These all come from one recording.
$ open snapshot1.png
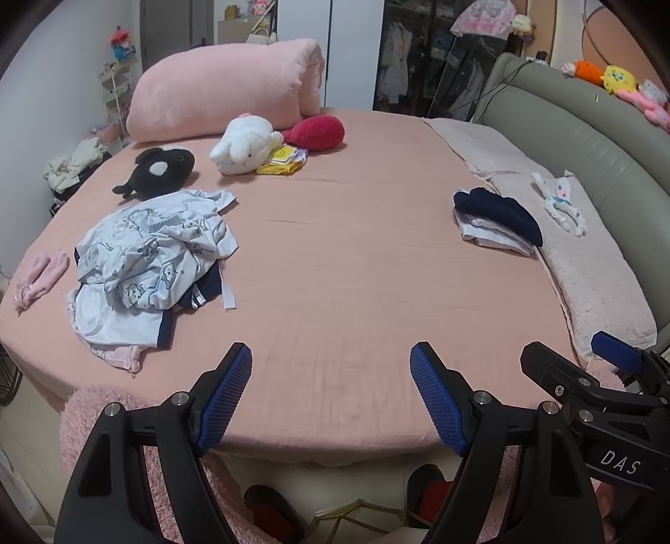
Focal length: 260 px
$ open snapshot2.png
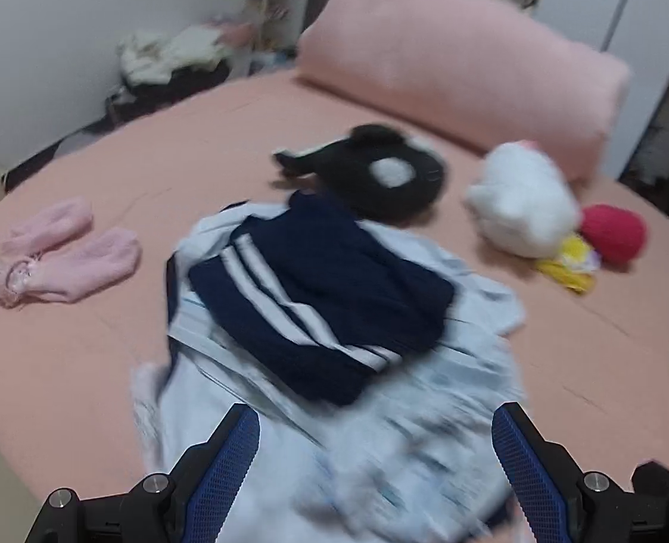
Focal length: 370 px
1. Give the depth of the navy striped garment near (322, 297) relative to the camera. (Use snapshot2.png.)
27.9 cm.
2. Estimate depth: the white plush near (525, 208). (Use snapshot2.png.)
43.6 cm.
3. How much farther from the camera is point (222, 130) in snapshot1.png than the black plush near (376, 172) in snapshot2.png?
33.5 cm.
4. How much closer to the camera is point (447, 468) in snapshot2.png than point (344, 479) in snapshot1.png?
32.0 cm.
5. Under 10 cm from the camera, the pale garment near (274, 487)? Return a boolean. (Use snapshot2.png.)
False
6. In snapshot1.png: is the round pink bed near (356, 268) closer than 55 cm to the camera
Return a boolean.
True
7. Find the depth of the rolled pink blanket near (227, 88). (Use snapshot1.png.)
66.6 cm.
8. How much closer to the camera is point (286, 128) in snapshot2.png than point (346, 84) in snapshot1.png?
94.3 cm.
